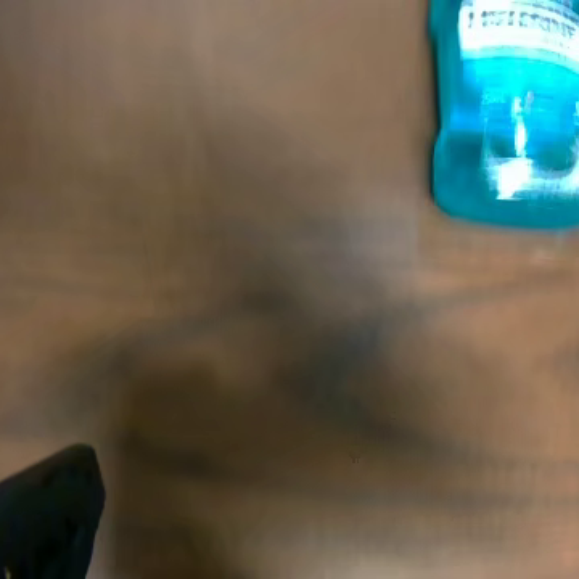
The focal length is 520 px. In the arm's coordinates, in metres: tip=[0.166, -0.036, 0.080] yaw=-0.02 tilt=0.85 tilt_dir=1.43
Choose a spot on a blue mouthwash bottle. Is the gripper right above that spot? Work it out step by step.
Blue mouthwash bottle: pixel (525, 111)
Going straight down, the gripper lands at: (309, 488)
Gap right in the image ≈ 0.078 m
Gap up in the image ≈ 0.141 m
Image right, in the arm's axes = (cos(yaw), sin(yaw)) = (cos(-0.02), sin(-0.02)) = (1.000, -0.020)
Image up, in the arm's axes = (-sin(yaw), cos(yaw)) = (0.020, 1.000)
Move = gap right * image right + gap up * image up = 0.078 * (1.000, -0.020) + 0.141 * (0.020, 1.000) = (0.081, 0.139) m
Target = tip + move = (0.166, -0.036) + (0.081, 0.139) = (0.247, 0.103) m
Length of the move = sqrt(0.081^2 + 0.139^2) = 0.161 m
Lined up (within 0.02 m)? 0.161 >= 0.02, so no
